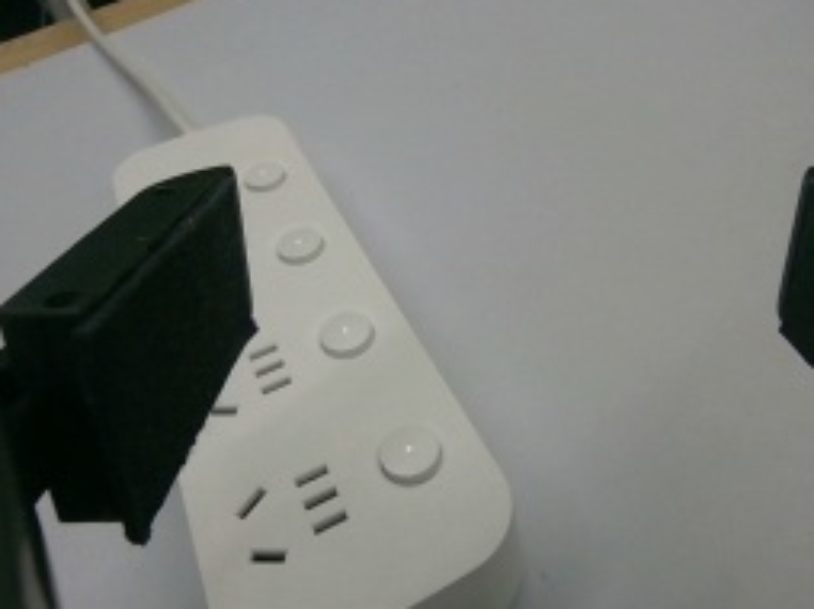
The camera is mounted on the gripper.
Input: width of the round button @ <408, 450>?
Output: The round button @ <408, 450> is approximately 14 mm in width.
